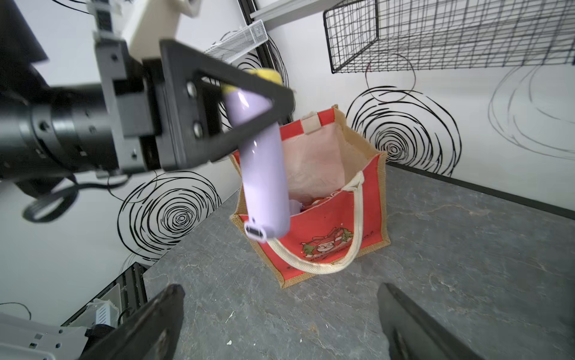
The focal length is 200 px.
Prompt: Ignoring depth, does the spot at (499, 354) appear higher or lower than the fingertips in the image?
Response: lower

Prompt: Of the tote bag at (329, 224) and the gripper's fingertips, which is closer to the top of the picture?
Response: the tote bag at (329, 224)

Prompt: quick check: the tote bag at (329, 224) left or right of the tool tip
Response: right

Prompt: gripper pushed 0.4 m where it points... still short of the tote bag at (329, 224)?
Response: no

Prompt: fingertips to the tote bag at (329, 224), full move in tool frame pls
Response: right 0.073 m, down 0.110 m and forward 0.188 m

